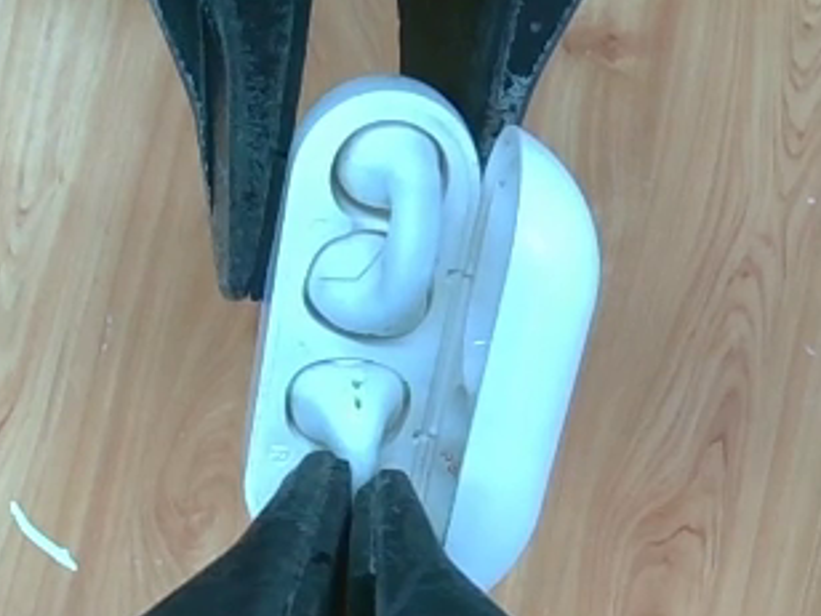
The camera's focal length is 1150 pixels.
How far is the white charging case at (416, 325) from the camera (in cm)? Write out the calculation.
Actual size: about 4.0 cm
Endpoints: (269, 287), (576, 367)
Size in the image = sqrt((576 - 269)^2 + (367 - 287)^2) = 317 px
Depth = focal length * actual size / size in the image = 1150 * 4.0 / 317 = 14.5 cm
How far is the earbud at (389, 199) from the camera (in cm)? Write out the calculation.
Actual size: about 2.6 cm
Endpoints: (358, 335), (407, 125)
Size in the image = sqrt((407 - 358)^2 + (335 - 125)^2) = 216 px
Depth = focal length * actual size / size in the image = 1150 * 2.6 / 216 = 13.8 cm
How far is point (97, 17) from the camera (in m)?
0.42
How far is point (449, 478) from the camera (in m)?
0.14
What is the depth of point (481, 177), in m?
0.14
